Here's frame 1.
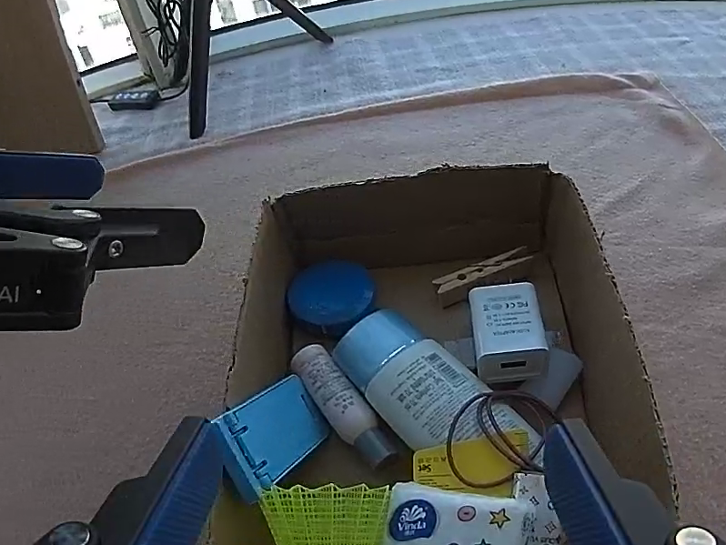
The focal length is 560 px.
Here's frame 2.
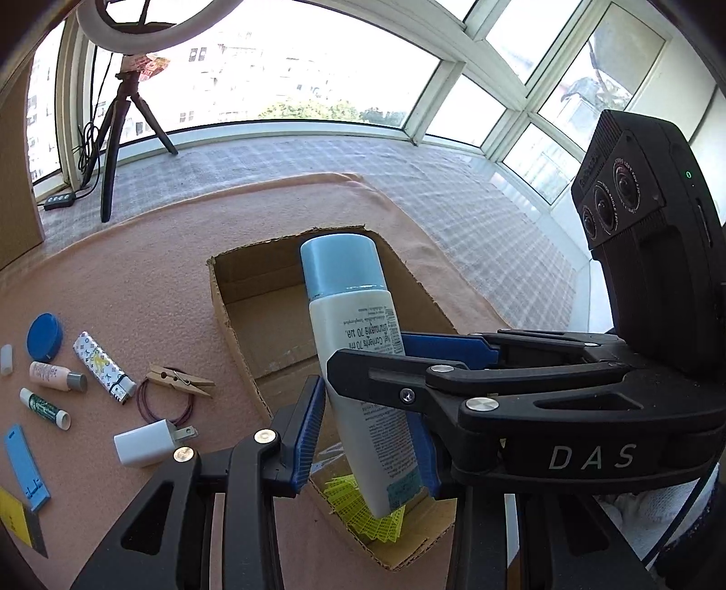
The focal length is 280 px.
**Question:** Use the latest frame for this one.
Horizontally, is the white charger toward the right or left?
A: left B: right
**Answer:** A

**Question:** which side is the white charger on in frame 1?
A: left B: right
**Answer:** B

